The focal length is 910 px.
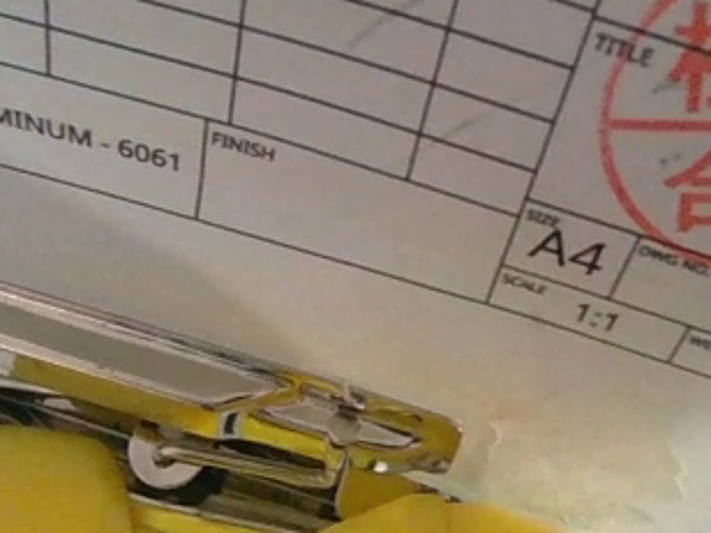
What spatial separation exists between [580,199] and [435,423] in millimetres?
29

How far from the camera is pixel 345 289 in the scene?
76 mm

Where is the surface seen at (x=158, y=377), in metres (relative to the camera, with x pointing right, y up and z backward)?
(-0.018, -0.010, -0.088)

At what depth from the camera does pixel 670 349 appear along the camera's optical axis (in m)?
0.070

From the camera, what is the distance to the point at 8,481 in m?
0.095

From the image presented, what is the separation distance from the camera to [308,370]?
0.274ft

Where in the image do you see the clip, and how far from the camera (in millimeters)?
(95,354), 89 millimeters

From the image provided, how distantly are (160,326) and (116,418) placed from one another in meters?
0.016

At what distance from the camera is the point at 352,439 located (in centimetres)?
8.8

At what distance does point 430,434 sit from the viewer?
0.279 feet

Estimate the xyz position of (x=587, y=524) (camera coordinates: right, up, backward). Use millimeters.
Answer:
(23, -25, -88)

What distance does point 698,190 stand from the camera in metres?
0.061

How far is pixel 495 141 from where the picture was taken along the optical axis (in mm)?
63

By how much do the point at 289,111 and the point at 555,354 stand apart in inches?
1.15

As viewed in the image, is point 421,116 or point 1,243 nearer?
point 421,116

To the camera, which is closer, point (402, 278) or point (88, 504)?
point (402, 278)
